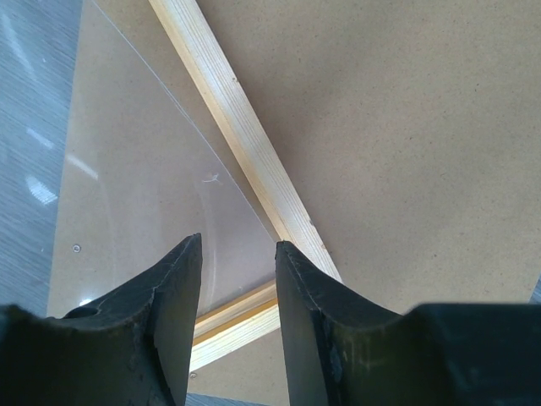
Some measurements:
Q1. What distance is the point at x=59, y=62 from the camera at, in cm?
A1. 19.3 centimeters.

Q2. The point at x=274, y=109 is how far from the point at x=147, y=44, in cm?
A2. 7.7 centimeters.

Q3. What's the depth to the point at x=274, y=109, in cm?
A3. 20.8 centimeters.

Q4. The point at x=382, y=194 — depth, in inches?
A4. 8.9 inches.

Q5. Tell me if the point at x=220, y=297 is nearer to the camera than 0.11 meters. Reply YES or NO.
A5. NO.

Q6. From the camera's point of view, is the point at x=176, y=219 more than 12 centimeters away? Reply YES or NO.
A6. YES.

